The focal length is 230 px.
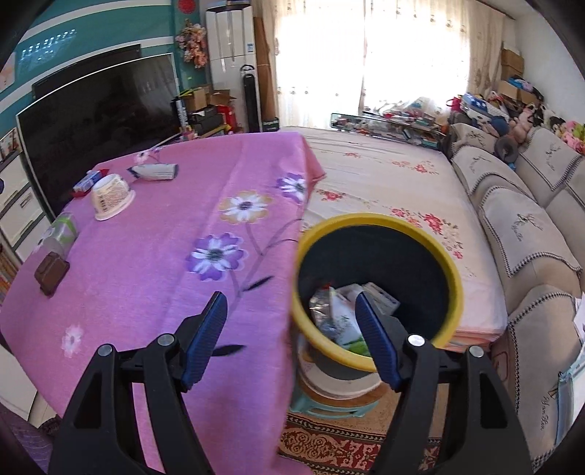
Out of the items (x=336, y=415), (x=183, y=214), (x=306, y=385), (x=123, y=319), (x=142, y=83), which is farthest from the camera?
(x=142, y=83)

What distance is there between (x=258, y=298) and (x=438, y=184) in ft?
5.390

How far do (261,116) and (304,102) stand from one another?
1.805ft

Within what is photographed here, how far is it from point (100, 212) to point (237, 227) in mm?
272

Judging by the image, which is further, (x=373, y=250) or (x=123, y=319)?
(x=373, y=250)

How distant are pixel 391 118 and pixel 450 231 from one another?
1.636 metres

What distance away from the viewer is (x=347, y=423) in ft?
1.881

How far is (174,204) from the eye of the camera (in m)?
0.301

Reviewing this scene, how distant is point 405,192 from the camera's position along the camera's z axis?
1.246 metres

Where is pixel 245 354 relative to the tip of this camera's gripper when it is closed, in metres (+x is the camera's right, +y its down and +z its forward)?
(-0.034, 0.050, 0.021)

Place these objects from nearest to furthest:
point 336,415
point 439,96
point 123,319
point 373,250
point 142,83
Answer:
point 123,319
point 373,250
point 336,415
point 142,83
point 439,96

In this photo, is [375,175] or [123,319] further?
[375,175]

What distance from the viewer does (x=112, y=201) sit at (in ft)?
0.946

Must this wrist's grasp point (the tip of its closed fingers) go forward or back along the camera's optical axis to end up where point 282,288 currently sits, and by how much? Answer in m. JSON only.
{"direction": "forward", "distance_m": 0.067}

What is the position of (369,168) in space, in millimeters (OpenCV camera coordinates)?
(565, -502, 1476)

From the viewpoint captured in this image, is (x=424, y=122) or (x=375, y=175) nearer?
(x=375, y=175)

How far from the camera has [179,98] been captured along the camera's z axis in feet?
5.128

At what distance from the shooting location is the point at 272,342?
0.519 ft

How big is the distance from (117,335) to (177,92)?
2.211m

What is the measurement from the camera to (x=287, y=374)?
147 mm

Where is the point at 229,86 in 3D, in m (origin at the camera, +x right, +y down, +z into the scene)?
(-0.663, -1.675, 1.987)

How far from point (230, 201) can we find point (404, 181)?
4.606ft

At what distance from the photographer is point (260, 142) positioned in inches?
16.25

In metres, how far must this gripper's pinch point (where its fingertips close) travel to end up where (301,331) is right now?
0.098

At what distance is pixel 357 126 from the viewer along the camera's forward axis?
214.5 cm

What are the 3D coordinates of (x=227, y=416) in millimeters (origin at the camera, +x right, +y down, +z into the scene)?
(-44, 123, 115)

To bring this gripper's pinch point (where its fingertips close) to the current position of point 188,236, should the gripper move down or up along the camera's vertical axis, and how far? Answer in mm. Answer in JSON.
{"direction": "up", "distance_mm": 40}
